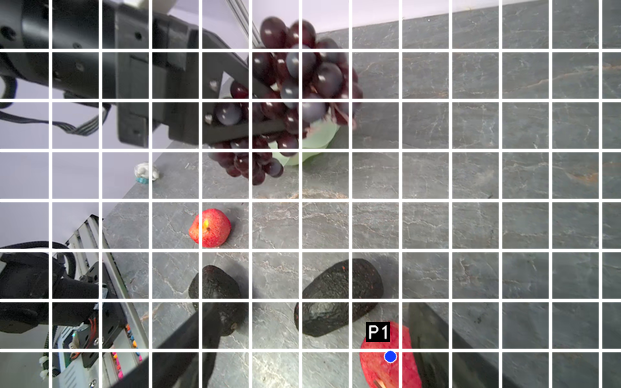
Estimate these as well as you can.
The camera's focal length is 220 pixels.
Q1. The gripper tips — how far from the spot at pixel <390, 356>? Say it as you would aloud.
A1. ten centimetres

